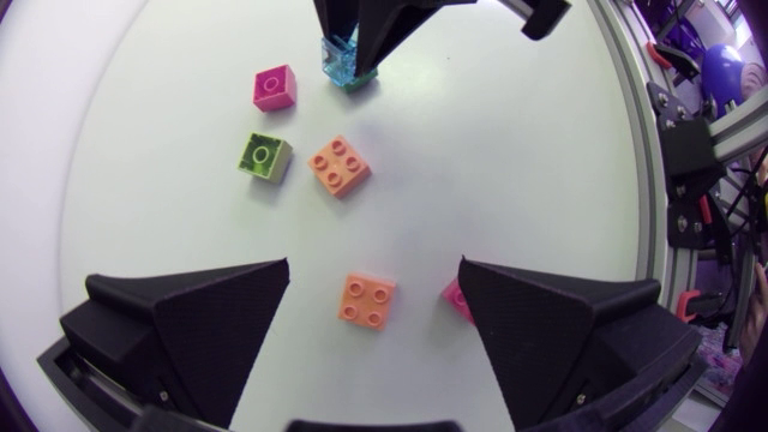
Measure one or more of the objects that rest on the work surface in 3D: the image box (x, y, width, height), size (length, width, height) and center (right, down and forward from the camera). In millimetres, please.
- orange toy brick: [308, 136, 63, 62]; [32, 30, 23]; [-30, -32, 185] mm
- green toy brick: [239, 133, 54, 51]; [35, 31, 22]; [-89, -43, 191] mm
- pink toy brick: [253, 65, 43, 47]; [35, 35, 23]; [-90, -105, 199] mm

